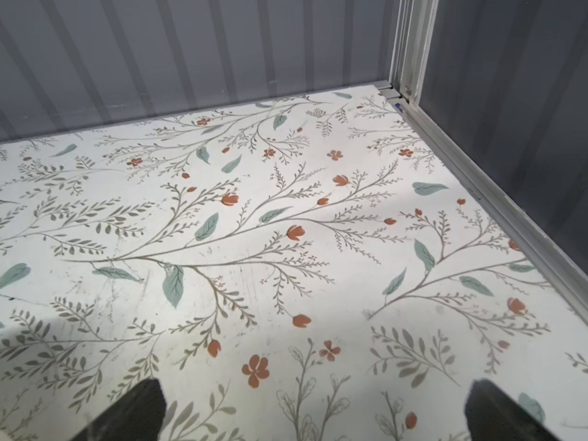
(1) Distance of pixel (519, 11) from the lens?
Solution: 27.1 cm
(2) Distance of pixel (305, 114) from the lens?
Solution: 38.9 cm
(3) Distance of pixel (586, 163) from the lens?
Solution: 23.7 cm
(4) Distance of pixel (58, 346) from the lens?
Solution: 21.5 cm
(5) Distance of pixel (454, 357) from the lens?
Solution: 18.5 cm
(6) Distance of pixel (477, 326) from the lens?
Solution: 19.6 cm
(7) Is pixel (355, 127) out past 80 cm from the camera? True or false?
Solution: False
